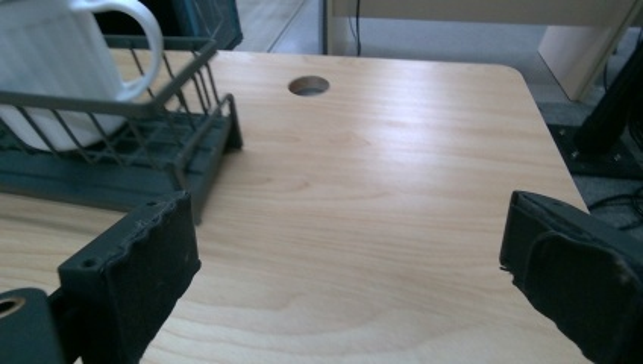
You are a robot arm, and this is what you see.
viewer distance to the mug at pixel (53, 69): 0.204 metres
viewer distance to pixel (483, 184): 0.269 metres
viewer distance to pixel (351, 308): 0.200 metres
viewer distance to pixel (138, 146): 0.272 metres
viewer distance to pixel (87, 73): 0.219 metres
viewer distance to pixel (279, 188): 0.274 metres
